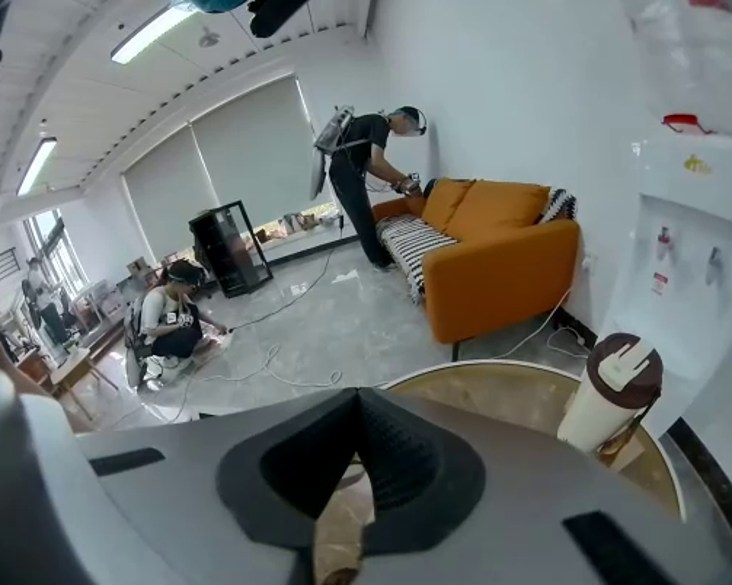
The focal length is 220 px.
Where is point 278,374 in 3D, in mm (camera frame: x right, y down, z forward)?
(-510, 486, 1201)

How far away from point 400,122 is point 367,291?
140.2cm

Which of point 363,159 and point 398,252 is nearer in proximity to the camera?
point 398,252

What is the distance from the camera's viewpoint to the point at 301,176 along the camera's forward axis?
2.751 m

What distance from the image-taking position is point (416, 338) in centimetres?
117.4

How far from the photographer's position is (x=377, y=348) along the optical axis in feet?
3.908

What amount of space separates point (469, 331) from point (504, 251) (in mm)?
348

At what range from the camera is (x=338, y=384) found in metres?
1.046

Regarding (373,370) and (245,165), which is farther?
(245,165)

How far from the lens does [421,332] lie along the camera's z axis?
3.951 feet

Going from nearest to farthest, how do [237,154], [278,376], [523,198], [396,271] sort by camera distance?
[523,198], [278,376], [396,271], [237,154]

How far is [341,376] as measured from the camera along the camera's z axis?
3.583ft

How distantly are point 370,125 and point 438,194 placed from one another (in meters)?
0.726

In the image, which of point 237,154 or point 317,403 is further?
point 237,154

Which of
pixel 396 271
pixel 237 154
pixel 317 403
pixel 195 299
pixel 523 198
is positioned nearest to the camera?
pixel 317 403

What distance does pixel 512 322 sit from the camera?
2.797 ft

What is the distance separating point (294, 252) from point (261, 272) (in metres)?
0.660

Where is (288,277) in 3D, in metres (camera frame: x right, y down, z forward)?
(-0.931, -0.182, 2.557)

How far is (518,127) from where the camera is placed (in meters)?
0.755

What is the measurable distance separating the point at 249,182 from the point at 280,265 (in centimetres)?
129.9

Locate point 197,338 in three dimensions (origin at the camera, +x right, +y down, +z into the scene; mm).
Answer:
(-1359, 383, 1502)

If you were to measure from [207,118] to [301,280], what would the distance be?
111.94 inches

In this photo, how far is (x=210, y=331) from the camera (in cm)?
180.5
